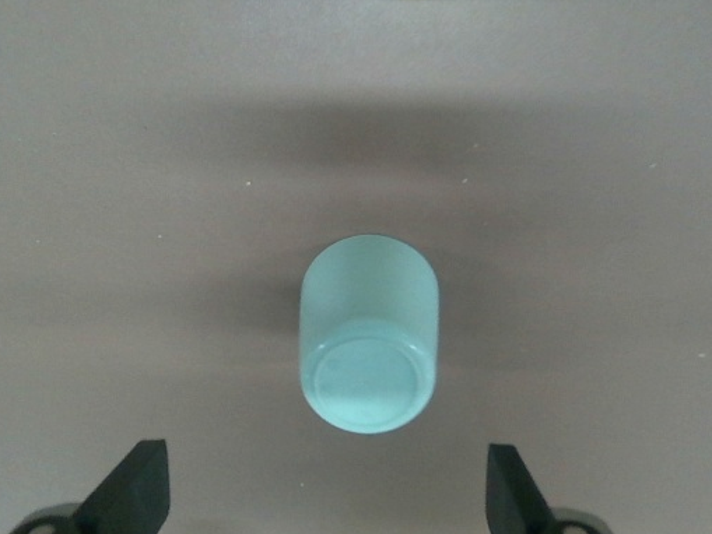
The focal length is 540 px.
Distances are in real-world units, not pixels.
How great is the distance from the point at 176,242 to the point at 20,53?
11.7cm

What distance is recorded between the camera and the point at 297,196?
0.282 m

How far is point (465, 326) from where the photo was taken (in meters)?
0.305

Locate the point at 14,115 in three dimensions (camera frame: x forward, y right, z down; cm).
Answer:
(27.4, -17.3, -7.7)

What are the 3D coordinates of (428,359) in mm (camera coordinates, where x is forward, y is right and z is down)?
(224, 30, 39)

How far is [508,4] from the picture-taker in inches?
9.57

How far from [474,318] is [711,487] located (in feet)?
0.645

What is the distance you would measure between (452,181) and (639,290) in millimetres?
121

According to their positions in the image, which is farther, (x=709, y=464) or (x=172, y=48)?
(x=709, y=464)

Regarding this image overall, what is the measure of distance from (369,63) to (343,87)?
1.7cm

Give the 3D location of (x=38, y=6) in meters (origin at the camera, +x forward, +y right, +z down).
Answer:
(0.255, -0.150, -0.123)

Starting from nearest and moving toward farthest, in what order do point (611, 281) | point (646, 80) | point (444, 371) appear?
1. point (646, 80)
2. point (611, 281)
3. point (444, 371)

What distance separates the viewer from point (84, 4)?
253 millimetres

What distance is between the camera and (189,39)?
10.09 inches

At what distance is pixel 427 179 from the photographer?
0.275m

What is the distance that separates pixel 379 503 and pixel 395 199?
20.6 centimetres

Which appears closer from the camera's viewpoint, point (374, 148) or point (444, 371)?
point (374, 148)

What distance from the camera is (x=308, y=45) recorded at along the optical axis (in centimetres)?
25.4

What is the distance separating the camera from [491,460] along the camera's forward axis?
142 mm

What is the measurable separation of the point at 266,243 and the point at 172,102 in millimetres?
85

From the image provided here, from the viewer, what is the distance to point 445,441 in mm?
335

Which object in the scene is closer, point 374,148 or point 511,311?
point 374,148

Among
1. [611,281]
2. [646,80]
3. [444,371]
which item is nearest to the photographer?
[646,80]
